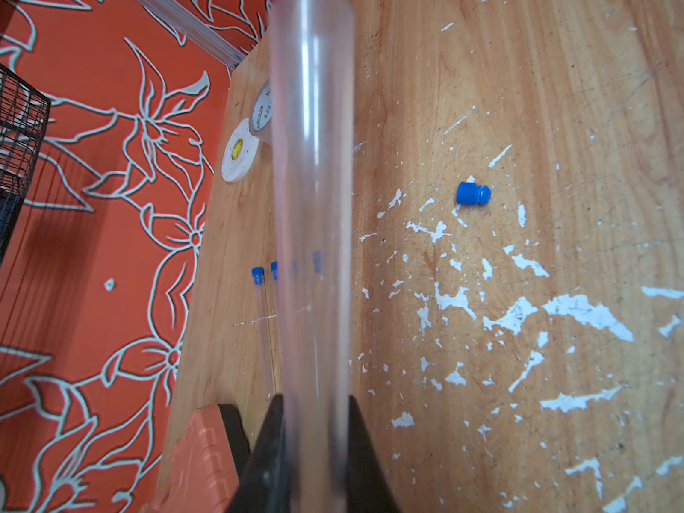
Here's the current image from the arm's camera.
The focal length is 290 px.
**Question:** How far away from the viewer does pixel [36, 203] sit? In cm, please. Tell me briefly.
**Answer:** The estimated depth of pixel [36, 203] from the camera is 42.9 cm.

**Question:** Which is further off, pixel [257, 157] or pixel [565, 168]? Tell me briefly.
**Answer:** Comparing pixel [565, 168] and pixel [257, 157], the more distant object is pixel [257, 157].

**Question:** depth from camera for pixel [88, 40]
In cm, please. Tell me briefly.
**Answer:** Pixel [88, 40] lies at roughly 50.4 cm from the camera.

**Question:** Need to know the nearer one: pixel [535, 305] or pixel [135, 302]. Tell me briefly.
**Answer:** Out of pixel [535, 305] and pixel [135, 302], closest to the camera is pixel [535, 305].

**Question:** So how far away from us is pixel [331, 423] in this picture? In cm, please. Tell me briefly.
**Answer:** The camera sees pixel [331, 423] at a depth of 7.5 cm.

**Question:** what is distance between pixel [535, 305] and pixel [88, 40]
In cm, please. Tell me briefly.
**Answer:** Measured in 3D, the distance from pixel [535, 305] to pixel [88, 40] is 79.7 cm.

